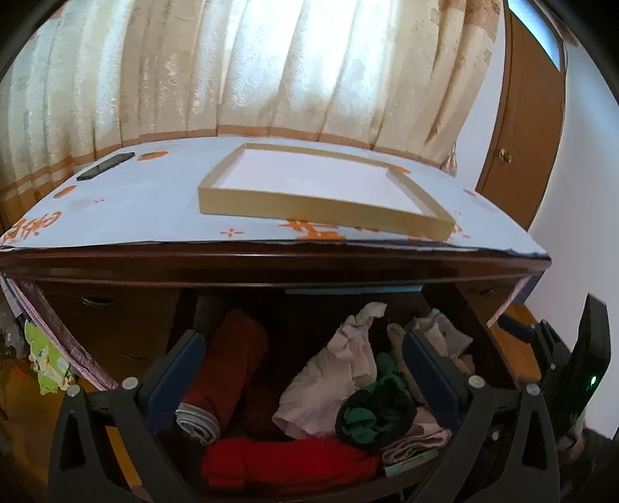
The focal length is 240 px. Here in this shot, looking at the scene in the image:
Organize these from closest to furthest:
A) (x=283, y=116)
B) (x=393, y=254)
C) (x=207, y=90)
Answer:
1. (x=393, y=254)
2. (x=207, y=90)
3. (x=283, y=116)

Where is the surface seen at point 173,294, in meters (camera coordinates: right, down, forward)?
(-0.139, 0.032, 0.226)

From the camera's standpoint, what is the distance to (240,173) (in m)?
0.33

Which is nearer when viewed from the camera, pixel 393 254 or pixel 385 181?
pixel 393 254

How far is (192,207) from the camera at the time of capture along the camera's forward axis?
0.23 metres

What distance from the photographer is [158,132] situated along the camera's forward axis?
529 mm

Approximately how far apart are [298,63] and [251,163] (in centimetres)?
39.2

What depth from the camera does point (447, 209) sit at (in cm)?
36.3

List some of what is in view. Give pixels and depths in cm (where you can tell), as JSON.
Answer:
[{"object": "pale pink garment", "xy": [332, 382], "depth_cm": 19.4}, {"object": "brown door", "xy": [530, 128]}, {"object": "dark phone", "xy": [104, 166]}, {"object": "dark wooden drawer", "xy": [480, 321], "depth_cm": 25.4}, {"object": "shallow cardboard tray", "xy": [320, 216], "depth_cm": 23.2}, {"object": "dark red roll", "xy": [228, 364], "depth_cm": 20.7}]

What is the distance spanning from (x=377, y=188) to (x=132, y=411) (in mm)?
399

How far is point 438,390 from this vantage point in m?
0.07

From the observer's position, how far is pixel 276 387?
8.87 inches

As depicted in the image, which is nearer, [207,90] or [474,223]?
[474,223]

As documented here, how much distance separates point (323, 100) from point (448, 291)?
0.60m

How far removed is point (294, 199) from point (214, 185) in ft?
0.35

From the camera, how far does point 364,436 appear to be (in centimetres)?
14.6

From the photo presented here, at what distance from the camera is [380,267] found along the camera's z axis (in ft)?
0.73

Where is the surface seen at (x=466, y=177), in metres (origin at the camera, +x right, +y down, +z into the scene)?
(0.748, -0.396, 0.837)
